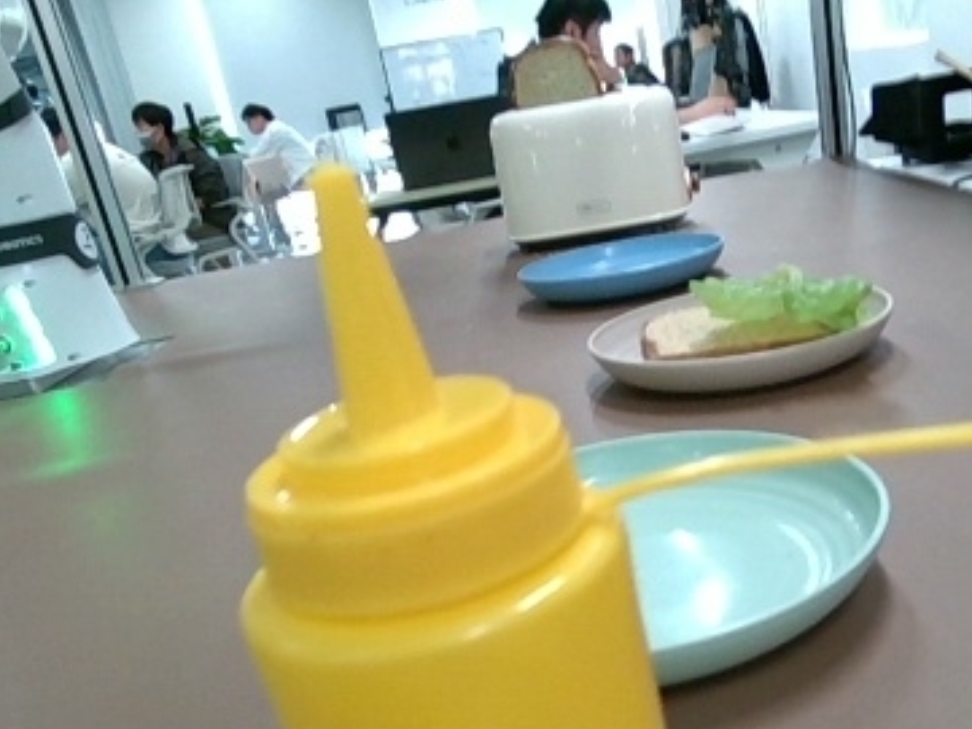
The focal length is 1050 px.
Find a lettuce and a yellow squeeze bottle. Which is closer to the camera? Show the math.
Lettuce: at (790, 297), depth ≈ 61.1 cm
Yellow squeeze bottle: at (442, 622), depth ≈ 10.5 cm
Compare the depths: 10.5 < 61.1
Answer: yellow squeeze bottle
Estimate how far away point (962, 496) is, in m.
0.436
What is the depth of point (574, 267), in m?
1.038
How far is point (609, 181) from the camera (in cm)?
126.2
